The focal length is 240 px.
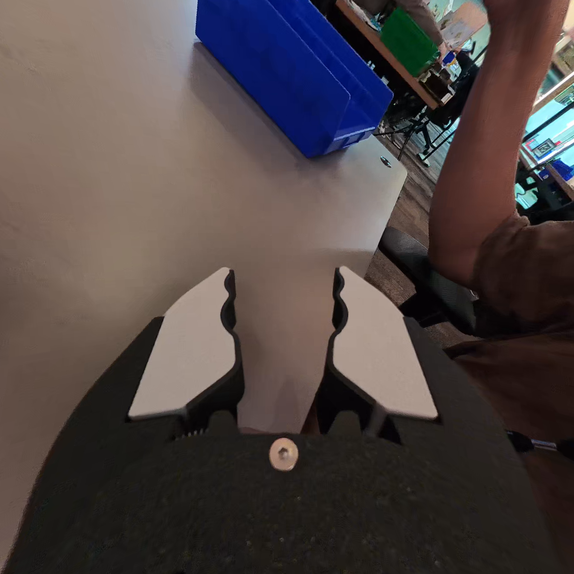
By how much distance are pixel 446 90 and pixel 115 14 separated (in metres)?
1.623

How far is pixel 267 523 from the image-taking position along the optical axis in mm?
41

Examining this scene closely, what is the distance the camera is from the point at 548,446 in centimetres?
20.2

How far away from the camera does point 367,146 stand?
547 mm

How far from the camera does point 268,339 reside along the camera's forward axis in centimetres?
21.0

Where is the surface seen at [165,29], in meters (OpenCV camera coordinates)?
(-0.174, -0.369, 0.345)

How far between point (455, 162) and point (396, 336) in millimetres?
323

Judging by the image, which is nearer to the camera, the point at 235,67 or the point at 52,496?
the point at 52,496

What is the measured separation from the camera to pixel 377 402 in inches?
2.46

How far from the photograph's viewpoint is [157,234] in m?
0.202

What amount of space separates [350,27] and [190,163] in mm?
1904

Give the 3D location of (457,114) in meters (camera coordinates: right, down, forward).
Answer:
(2.110, -2.144, 2.985)

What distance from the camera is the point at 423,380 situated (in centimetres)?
6.8

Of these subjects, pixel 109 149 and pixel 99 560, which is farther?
pixel 109 149

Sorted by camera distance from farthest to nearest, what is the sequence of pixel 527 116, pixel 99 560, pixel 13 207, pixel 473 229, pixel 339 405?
1. pixel 473 229
2. pixel 527 116
3. pixel 13 207
4. pixel 339 405
5. pixel 99 560

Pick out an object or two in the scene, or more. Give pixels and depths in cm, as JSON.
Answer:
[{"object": "grey table", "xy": [124, 201], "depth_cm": 20.0}, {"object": "blue bin", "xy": [288, 71], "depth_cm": 32.6}]

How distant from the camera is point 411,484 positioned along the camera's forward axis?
4.5 centimetres

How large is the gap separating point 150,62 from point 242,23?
13.8 centimetres
